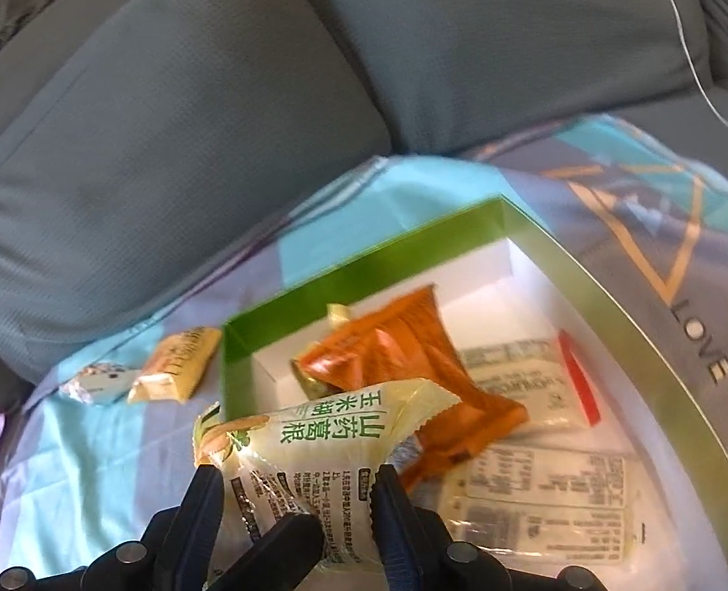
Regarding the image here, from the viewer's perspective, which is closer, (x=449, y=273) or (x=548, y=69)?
(x=449, y=273)

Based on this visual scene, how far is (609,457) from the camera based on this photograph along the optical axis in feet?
0.527

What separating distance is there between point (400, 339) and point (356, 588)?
5.09 inches

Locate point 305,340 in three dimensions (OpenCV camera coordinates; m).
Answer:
(-0.040, 0.031, 0.275)

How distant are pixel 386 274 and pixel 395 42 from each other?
308 millimetres

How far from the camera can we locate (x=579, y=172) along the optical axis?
35.2 centimetres

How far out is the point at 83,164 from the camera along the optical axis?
0.369 m

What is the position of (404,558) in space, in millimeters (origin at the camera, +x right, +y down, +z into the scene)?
(10, 54, 73)

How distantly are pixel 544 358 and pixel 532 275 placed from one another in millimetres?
58

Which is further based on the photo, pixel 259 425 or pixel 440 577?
pixel 259 425

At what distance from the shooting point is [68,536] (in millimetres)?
259

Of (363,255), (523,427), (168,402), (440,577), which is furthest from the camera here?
(168,402)

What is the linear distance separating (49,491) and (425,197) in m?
0.520

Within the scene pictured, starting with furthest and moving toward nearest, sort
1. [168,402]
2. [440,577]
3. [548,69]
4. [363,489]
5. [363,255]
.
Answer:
[548,69]
[168,402]
[363,255]
[363,489]
[440,577]

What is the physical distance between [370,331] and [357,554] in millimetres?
100

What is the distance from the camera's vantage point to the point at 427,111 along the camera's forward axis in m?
0.447

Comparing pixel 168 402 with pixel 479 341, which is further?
pixel 168 402

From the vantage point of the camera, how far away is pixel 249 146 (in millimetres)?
410

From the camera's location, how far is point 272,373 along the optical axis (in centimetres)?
28.5

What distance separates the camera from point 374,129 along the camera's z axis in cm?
47.2

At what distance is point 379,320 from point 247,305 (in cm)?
23.9

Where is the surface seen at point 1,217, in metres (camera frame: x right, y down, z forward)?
(-0.452, -0.129, 0.370)

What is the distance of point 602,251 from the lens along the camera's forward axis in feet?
0.906
